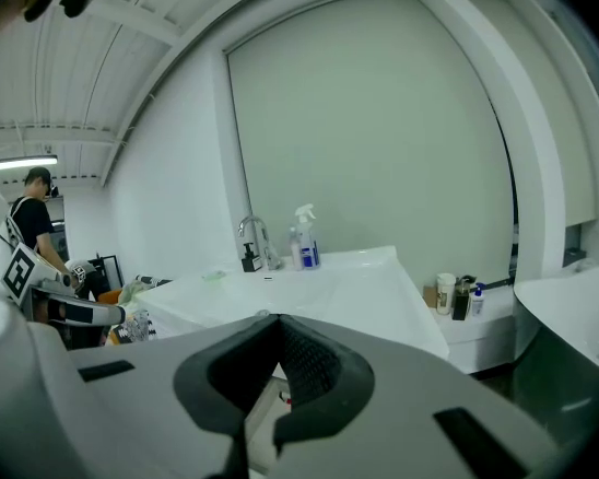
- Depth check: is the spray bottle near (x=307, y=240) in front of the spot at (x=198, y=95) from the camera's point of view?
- yes
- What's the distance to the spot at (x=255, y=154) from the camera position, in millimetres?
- 936 mm
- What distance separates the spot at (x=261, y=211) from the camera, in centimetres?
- 99.3 cm
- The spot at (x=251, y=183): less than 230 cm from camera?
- yes
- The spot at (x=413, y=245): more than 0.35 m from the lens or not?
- yes
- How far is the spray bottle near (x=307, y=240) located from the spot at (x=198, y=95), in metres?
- 1.307 m
